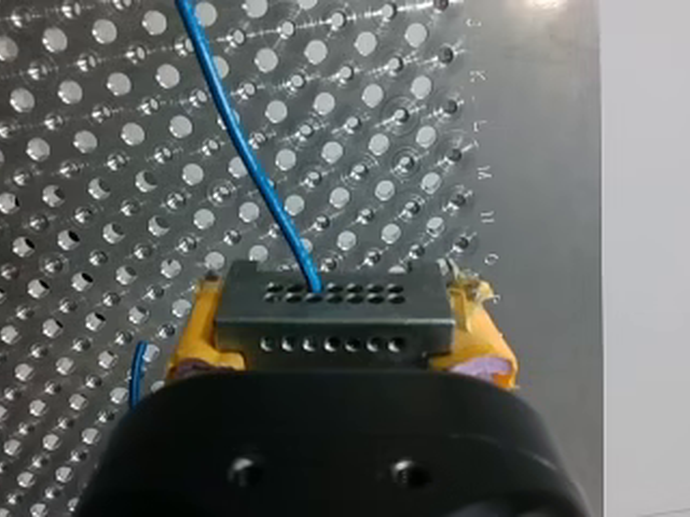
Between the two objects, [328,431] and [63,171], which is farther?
[63,171]

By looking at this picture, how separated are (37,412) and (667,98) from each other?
0.344m

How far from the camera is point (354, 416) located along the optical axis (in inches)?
3.27

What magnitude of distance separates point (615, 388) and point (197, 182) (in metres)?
0.255

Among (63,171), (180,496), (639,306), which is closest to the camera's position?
(180,496)

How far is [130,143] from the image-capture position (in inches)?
11.38

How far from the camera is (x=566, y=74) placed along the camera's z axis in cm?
29.5

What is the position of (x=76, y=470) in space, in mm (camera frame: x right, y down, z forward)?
(-141, 112, 338)

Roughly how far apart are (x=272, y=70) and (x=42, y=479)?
0.786ft

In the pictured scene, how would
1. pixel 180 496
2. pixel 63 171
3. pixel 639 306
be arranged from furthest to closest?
pixel 639 306 → pixel 63 171 → pixel 180 496

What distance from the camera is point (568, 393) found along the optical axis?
352 millimetres

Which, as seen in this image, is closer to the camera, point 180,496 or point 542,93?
point 180,496

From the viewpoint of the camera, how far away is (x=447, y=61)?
291 millimetres

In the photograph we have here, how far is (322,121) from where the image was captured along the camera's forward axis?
0.298 m

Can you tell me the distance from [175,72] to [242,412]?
233 millimetres

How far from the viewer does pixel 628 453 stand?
0.384 metres

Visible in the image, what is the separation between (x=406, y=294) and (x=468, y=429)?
0.046 metres

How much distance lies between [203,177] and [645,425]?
0.287 metres

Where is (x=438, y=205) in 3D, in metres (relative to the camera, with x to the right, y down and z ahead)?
(0.045, -0.025, 0.313)

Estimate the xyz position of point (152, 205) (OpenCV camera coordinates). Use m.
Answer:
(-0.090, -0.024, 0.301)

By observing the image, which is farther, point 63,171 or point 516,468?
point 63,171

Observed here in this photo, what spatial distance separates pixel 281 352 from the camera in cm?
11.8

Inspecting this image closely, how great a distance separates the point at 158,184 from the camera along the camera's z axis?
0.299 metres
